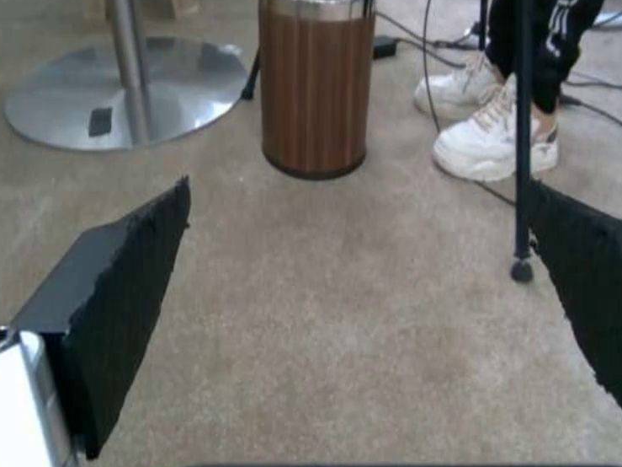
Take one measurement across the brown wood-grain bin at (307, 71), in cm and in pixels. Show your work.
Physical size ≈ 21.1 cm
Opposite edges: (259, 71), (370, 73)
Size in pixels = √((370 − 259)² + (73 − 71)²) = 111 px
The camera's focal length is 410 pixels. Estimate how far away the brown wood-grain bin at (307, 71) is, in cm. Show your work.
Depth = focal length × physical size / size in pixels = 410 × 21.1 / 111 = 77.9 cm
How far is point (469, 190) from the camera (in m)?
0.81
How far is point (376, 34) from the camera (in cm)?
147.4
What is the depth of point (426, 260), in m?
0.67
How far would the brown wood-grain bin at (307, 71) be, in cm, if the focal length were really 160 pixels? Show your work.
Depth = focal length × physical size / size in pixels = 160 × 21.1 / 111 = 30.4 cm
